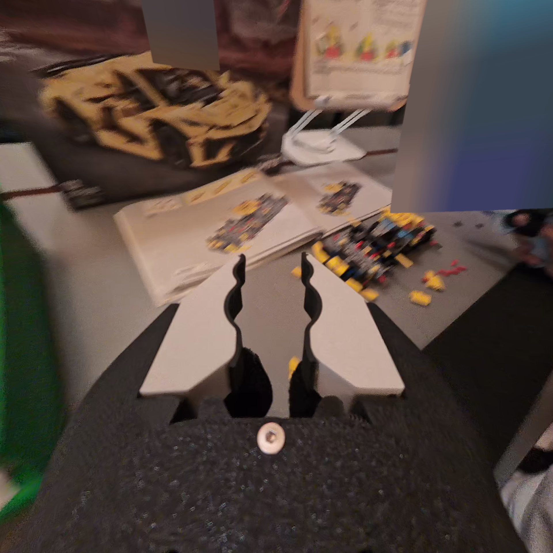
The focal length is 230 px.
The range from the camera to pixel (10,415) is one hundred twenty-nine millimetres.
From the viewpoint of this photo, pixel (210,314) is eighty-seven millimetres away.
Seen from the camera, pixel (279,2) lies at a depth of three hundred thirteen millimetres.
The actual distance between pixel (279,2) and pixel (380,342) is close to four hundred fifty-nine millimetres.
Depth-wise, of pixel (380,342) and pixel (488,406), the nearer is pixel (380,342).
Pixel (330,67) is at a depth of four hundred thirty-two millimetres.
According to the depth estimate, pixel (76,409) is two hundred five millimetres from the camera.
